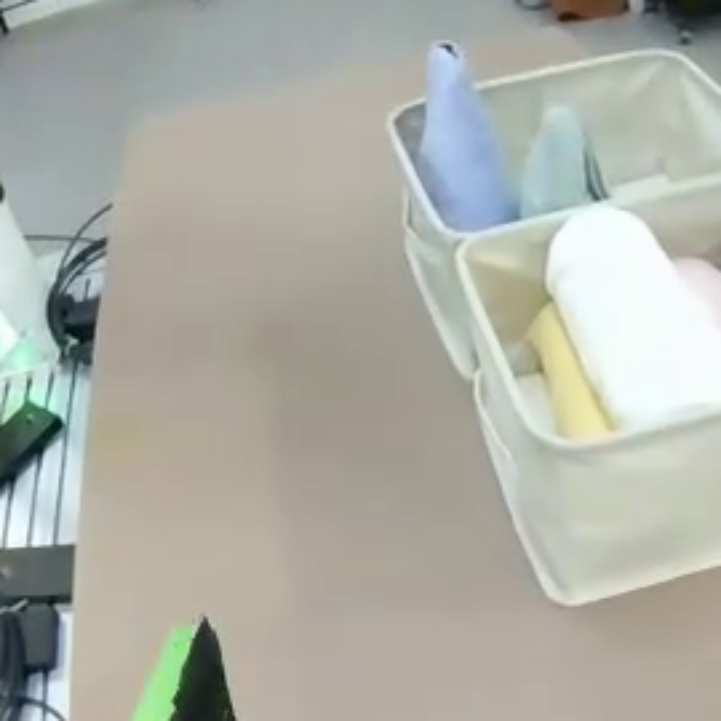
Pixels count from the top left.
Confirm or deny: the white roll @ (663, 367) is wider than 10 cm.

No.

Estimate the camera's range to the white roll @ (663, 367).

Roughly 22.2 in.

